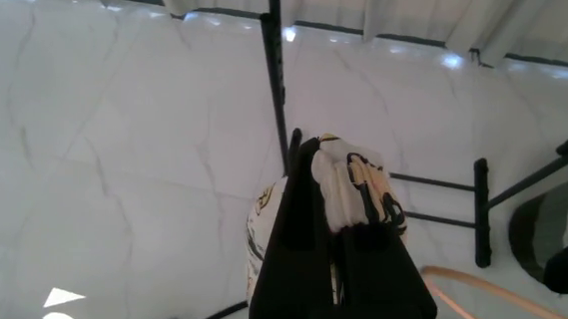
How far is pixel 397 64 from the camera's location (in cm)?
146.0

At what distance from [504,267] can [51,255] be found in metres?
1.559

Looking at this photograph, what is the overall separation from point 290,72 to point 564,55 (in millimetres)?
1199

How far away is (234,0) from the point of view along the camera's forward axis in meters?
1.579

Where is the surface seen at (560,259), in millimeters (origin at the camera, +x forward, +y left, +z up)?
(694, -614, -223)

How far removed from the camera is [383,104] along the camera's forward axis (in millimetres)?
1375

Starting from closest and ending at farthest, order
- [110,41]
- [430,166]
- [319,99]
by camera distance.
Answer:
[430,166] < [319,99] < [110,41]

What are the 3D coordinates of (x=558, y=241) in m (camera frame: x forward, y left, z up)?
(0.825, -0.724, -0.217)

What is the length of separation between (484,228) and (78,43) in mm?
1920

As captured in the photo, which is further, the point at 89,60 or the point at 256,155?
the point at 89,60

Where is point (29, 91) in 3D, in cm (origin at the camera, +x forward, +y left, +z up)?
(146.3, 112.8, 30.4)

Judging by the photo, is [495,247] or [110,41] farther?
[110,41]

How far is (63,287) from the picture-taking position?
1.101 meters

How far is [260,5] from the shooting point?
1.551 m

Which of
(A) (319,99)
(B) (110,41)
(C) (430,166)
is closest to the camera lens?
(C) (430,166)

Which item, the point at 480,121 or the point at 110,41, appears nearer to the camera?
the point at 480,121

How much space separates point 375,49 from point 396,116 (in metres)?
0.372

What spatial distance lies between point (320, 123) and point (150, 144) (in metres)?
0.700

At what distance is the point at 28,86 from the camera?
58.03 inches

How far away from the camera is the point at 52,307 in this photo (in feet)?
3.530

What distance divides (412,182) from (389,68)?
1.828 ft

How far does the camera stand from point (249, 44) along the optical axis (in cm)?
155.2

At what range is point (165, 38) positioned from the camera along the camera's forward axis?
5.182 feet
